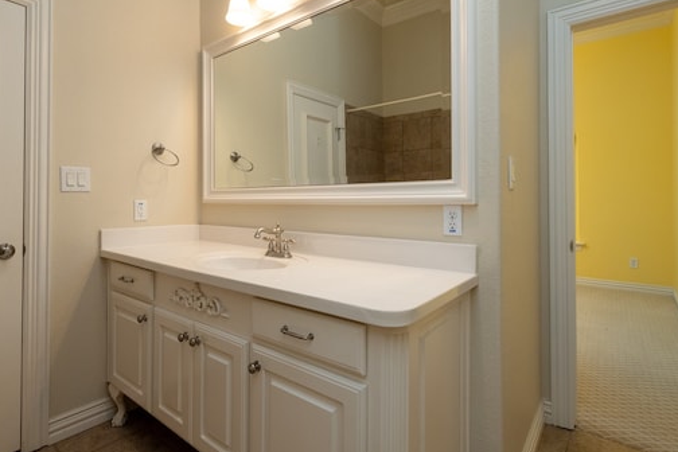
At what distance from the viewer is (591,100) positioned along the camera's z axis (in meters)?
4.40

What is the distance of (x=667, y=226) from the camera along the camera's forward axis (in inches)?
160

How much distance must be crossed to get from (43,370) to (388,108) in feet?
6.15

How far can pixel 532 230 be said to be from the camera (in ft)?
5.45

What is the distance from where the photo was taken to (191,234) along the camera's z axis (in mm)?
2174

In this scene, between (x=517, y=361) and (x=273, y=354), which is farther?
(x=517, y=361)

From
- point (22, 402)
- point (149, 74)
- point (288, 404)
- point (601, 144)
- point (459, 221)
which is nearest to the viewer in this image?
point (288, 404)

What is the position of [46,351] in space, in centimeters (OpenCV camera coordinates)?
(-130, 55, 167)

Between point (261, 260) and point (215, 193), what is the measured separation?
664mm

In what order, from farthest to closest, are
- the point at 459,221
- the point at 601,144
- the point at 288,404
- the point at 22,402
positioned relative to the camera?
the point at 601,144, the point at 22,402, the point at 459,221, the point at 288,404

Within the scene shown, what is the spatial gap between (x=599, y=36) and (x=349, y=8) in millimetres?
4168

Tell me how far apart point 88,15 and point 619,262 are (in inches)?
212

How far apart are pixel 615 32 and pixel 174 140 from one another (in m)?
4.85

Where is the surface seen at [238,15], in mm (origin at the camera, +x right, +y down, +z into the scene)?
(-513, -1078, 1848)

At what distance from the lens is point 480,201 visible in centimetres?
123

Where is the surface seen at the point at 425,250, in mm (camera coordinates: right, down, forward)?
(309, 86, 1330)

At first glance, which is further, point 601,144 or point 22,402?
point 601,144

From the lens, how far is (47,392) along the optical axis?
65.8 inches

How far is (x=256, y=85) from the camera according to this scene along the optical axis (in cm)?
195

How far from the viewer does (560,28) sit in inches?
67.2

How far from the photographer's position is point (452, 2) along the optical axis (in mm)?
1244

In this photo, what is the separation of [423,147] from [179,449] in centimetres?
163

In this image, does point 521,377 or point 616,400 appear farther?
point 616,400
